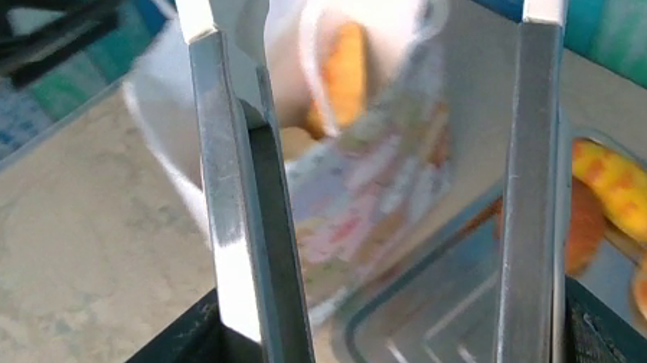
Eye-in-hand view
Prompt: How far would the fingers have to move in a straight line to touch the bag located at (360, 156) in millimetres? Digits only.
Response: 238

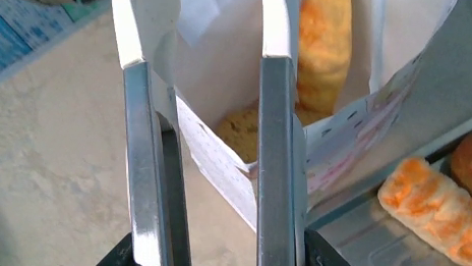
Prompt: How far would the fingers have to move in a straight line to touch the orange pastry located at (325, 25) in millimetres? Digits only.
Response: 302

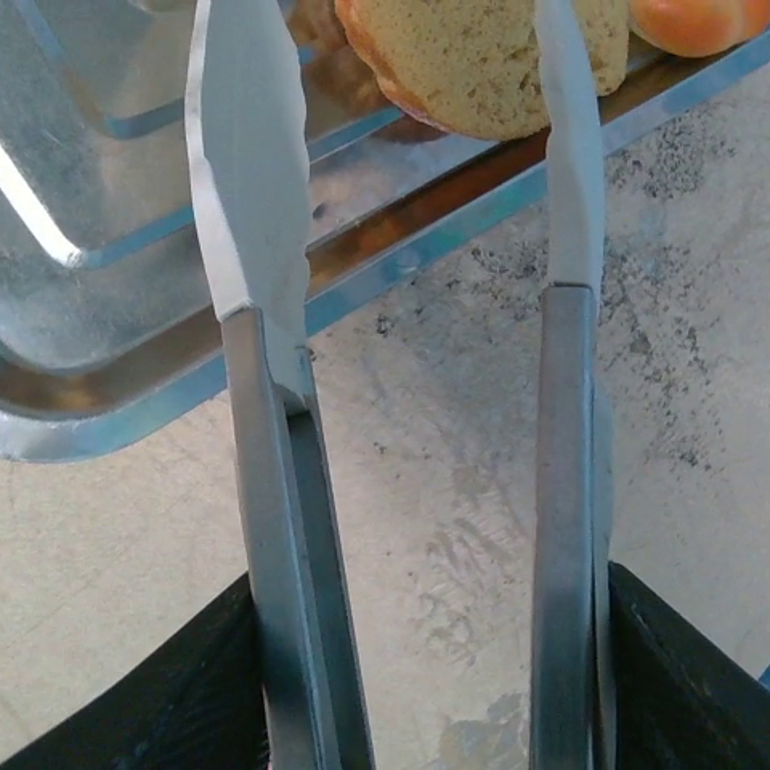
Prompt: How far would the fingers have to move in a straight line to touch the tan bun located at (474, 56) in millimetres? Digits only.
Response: 138

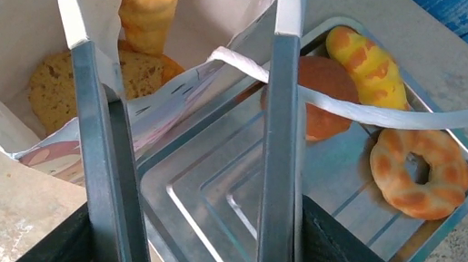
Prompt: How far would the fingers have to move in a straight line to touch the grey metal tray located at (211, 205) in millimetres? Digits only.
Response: 280

